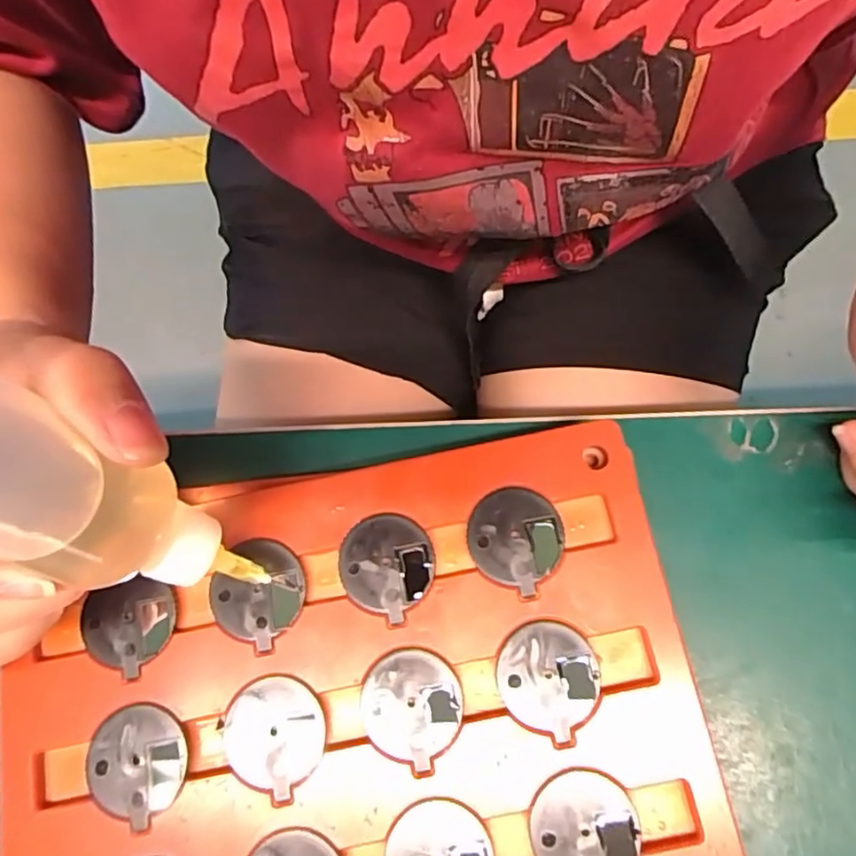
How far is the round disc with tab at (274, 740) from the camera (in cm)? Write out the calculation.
Endpoints: (277, 675), (277, 806)
Real size ~ 3.7 cm
Size in pixels = 806 - 675 = 131 px
Focal length ~ 610 px
Depth = focal length * real size / size in pixels = 610 * 3.7 / 131 = 17.2 cm
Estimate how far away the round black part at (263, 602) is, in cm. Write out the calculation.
Endpoints: (290, 549), (226, 634)
Real size ~ 3.1 cm
Size in pixels = sqrt((290 - 226)**2 + (634 - 549)**2) = 106 px
Depth = focal length * real size / size in pixels = 610 * 3.1 / 106 = 17.8 cm
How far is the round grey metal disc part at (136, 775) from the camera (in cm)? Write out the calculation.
Endpoints: (138, 703), (138, 833)
Real size ~ 3.6 cm
Size in pixels = 833 - 703 = 130 px
Depth = focal length * real size / size in pixels = 610 * 3.6 / 130 = 16.9 cm
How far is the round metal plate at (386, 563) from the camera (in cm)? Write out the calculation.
Endpoints: (391, 513), (391, 626)
Real size ~ 3.4 cm
Size in pixels = 626 - 513 = 113 px
Depth = focal length * real size / size in pixels = 610 * 3.4 / 113 = 18.4 cm
